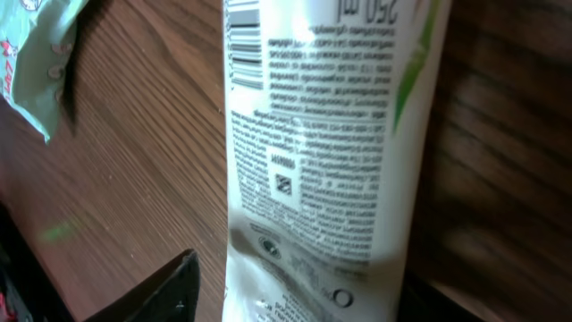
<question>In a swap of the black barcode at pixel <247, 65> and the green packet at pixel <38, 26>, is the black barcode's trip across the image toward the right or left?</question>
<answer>left</answer>
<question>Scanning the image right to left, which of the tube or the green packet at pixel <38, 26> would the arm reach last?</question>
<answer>the green packet</answer>
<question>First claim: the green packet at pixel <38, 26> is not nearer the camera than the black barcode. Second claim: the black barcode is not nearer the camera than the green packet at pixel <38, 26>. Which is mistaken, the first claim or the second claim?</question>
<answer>the second claim</answer>
